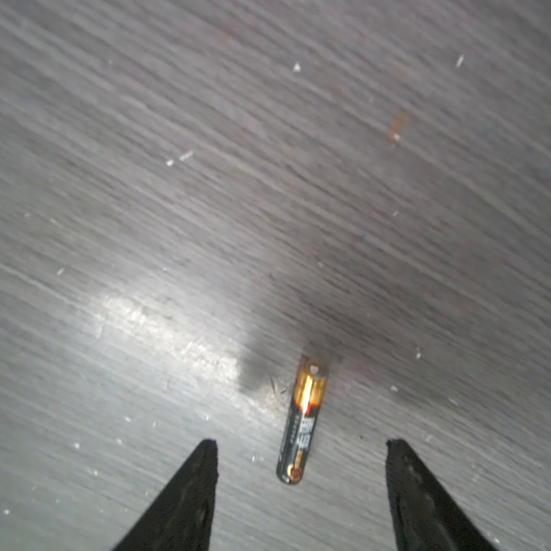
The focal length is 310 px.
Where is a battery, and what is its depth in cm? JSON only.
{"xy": [302, 419], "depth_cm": 10.3}
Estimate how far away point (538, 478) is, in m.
0.12
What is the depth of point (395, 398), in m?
0.11
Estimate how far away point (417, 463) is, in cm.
7.8
